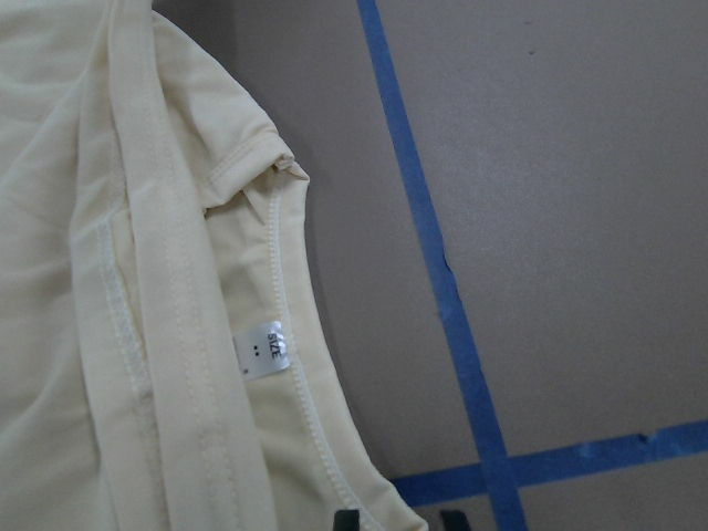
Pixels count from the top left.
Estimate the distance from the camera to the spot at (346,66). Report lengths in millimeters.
261 mm
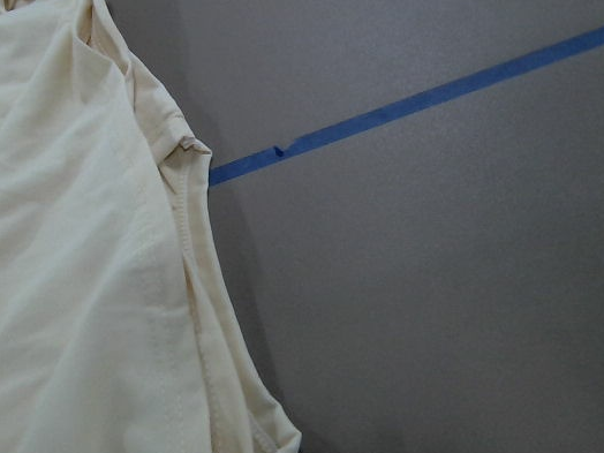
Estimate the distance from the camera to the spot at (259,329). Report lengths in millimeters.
239 mm
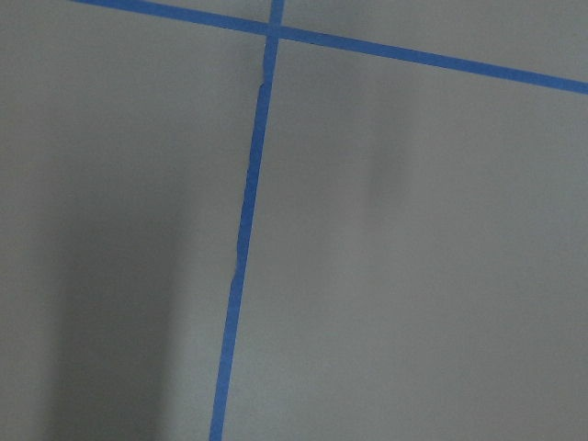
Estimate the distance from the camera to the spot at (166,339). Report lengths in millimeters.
336 mm
